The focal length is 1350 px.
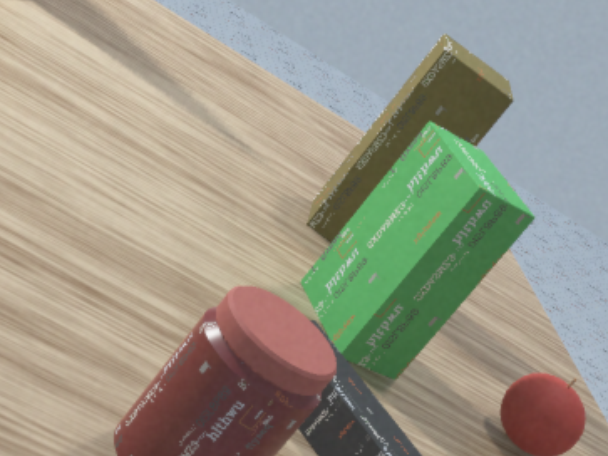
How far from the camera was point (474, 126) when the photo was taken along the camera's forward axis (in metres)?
1.176

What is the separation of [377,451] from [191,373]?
198 mm

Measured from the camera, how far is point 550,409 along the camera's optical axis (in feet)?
3.547

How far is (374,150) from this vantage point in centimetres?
119.1

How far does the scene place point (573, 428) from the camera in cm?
108.7

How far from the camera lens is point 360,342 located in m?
1.027

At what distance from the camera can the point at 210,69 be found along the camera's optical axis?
4.652ft

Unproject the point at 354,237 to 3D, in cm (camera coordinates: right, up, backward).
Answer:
(3.9, -0.7, -106.6)

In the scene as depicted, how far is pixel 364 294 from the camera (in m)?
1.031

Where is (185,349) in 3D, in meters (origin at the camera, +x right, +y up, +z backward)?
(-0.062, -0.063, -0.709)

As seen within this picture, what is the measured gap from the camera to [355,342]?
102.5 centimetres

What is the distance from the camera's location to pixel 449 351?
1194 millimetres

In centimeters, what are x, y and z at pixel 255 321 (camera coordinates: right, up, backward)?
(-2.5, -4.8, -69.7)
